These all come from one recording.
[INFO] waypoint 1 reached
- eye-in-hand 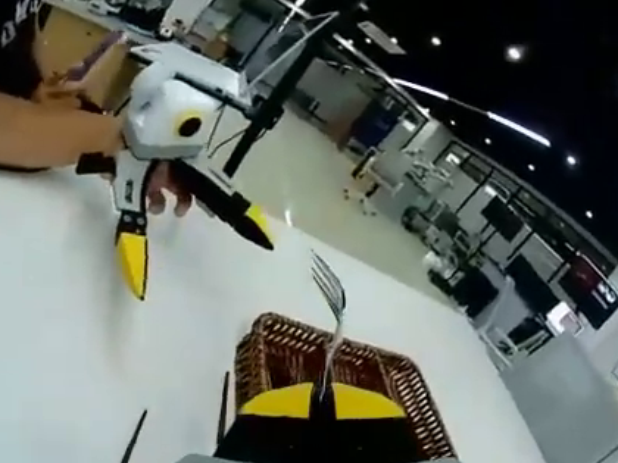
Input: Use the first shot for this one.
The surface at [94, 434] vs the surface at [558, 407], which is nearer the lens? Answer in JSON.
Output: {"answer": "surface at [94, 434]"}
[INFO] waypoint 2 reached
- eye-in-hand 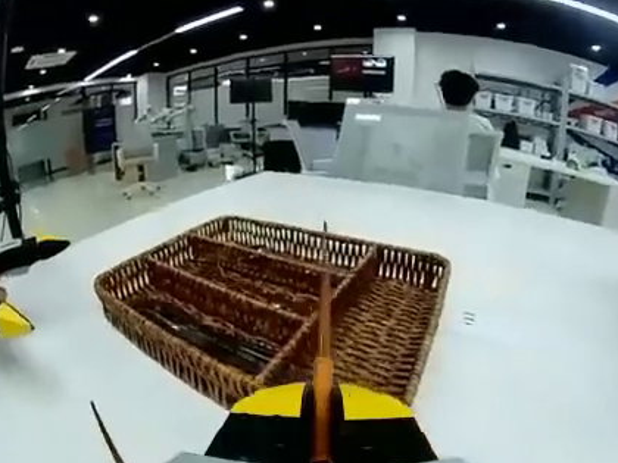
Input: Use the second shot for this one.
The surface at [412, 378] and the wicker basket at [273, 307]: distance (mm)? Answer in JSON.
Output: {"answer_mm": 138}
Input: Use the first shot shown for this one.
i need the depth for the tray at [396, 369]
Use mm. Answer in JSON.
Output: {"answer_mm": 398}
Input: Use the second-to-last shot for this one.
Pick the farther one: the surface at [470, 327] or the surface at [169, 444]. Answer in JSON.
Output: {"answer": "surface at [470, 327]"}
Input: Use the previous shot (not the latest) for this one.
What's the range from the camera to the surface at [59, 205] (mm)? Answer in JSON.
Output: {"answer_mm": 277}
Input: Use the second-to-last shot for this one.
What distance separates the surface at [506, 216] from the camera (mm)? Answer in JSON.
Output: {"answer_mm": 3393}
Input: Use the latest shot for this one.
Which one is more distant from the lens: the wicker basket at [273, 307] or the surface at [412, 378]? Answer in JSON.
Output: {"answer": "wicker basket at [273, 307]"}
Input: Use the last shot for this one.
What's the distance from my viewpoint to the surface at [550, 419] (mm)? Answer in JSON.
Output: {"answer_mm": 175}
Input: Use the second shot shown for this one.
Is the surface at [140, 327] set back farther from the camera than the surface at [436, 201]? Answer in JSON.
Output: {"answer": false}
